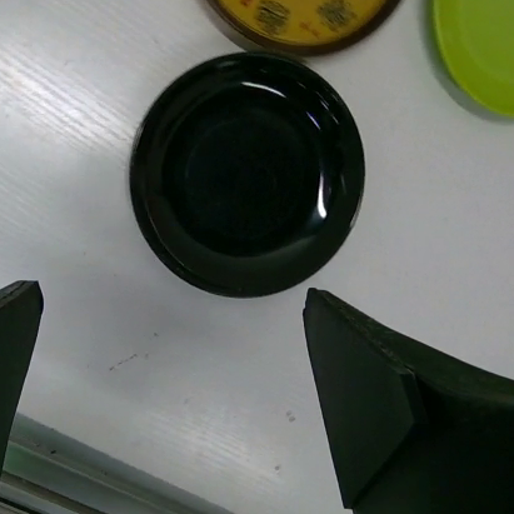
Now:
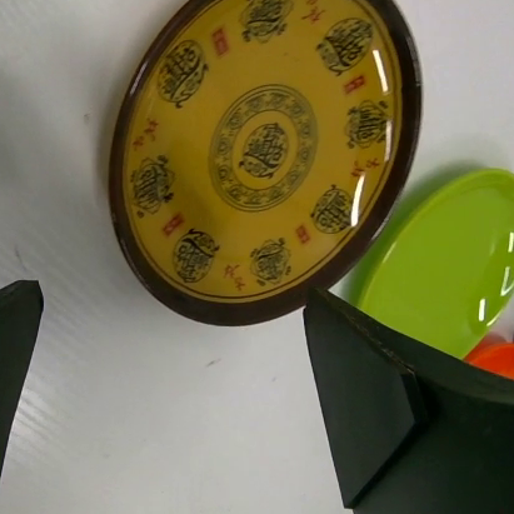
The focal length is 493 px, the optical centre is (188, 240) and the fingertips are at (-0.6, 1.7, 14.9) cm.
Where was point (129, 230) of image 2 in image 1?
out of view
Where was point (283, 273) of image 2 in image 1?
[350, 19]
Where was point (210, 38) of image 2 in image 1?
out of view
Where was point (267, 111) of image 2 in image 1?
out of view
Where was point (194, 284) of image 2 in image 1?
[279, 36]
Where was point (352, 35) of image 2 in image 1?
out of view
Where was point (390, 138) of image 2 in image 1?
out of view
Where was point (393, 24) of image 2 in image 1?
out of view
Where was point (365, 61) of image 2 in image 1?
out of view
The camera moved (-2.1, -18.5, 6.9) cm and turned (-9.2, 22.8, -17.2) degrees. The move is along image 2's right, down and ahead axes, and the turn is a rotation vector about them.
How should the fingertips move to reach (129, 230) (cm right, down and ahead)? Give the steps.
Match in image 1: out of view, so can't triangulate
Depth by eye ≈ 18.1 cm
Right of the camera = (x - centre x) * depth / focal length = (129 - 188) * 18.1 / 493 = -2.2 cm
Down from the camera = (y - centre y) * depth / focal length = (230 - 240) * 18.1 / 493 = -0.4 cm
From the fingertips = (right, down, depth) - fingertips = (-2.2, -0.4, 18.1) - (-0.6, 1.7, 14.9) = (-1.6, -2.1, 3.2) cm
Is that point where the fingertips would close? no
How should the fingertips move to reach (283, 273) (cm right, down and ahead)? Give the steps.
Match in image 1: (350, 19)
Lens distortion: small
Corrected for the turn = (350, 19) rotated by (9.2, -22.8, 17.2) degrees = (225, -31)
Shift in y = -31 - 273 = -304 px
Pixels from centre = -31 - 240 = -271 px
Depth = (focal length * move down - pixels from centre * move ahead) / shift = (493 * (-18.5) - (-271) * 6.9) / (-304) = (-9120.5 - (-1869.9)) / (-304) = -7250.6 / (-304) = 23.9 cm
Right of the camera = (x - centre x) * depth / focal length = (283 - 188) * 23.9 / 493 = 4.6 cm
Down from the camera = (y - centre y) * depth / focal length = (273 - 240) * 23.9 / 493 = 1.6 cm
From the fingertips = (right, down, depth) - fingertips = (4.6, 1.6, 23.9) - (-0.6, 1.7, 14.9) = (5.2, -0.1, 9.0) cm
Is that point where the fingertips would close? no
